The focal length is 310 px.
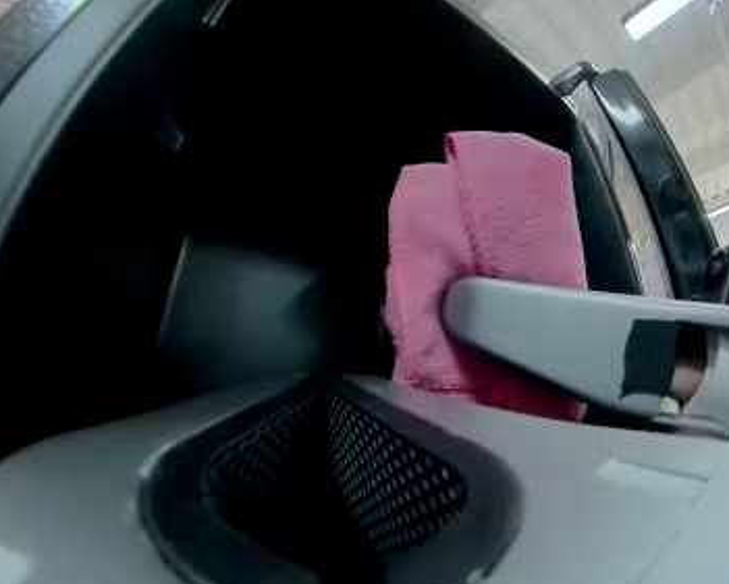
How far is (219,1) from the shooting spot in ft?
0.326

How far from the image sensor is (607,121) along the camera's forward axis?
0.242 metres

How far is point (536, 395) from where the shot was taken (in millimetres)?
114

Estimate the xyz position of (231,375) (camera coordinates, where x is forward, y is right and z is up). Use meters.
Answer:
(0.327, -0.142, -0.096)

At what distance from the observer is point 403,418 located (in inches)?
3.43

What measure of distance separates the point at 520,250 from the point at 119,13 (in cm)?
14.4

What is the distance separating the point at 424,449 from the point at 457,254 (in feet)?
0.230

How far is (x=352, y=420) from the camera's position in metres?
0.103

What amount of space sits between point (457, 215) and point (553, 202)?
3.7cm

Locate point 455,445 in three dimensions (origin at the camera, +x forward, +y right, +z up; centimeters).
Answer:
(7.3, 2.2, -3.7)

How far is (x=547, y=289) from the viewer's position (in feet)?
0.315

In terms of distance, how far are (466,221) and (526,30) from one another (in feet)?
7.403

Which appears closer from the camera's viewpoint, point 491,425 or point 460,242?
point 491,425

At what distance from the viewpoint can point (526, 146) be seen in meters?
0.115

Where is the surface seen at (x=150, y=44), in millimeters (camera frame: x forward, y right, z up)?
(59, -61, 69)

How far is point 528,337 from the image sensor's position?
0.098 meters

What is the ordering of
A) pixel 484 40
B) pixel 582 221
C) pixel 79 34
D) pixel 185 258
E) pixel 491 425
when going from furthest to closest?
pixel 185 258, pixel 582 221, pixel 484 40, pixel 491 425, pixel 79 34

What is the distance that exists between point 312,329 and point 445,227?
0.298 metres

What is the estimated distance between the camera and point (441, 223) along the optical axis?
12.0cm

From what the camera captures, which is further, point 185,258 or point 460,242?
point 185,258

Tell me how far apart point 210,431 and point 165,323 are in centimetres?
27.5

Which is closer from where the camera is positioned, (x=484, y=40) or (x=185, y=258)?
(x=484, y=40)

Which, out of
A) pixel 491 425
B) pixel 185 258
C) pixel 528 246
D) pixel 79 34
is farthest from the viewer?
pixel 185 258
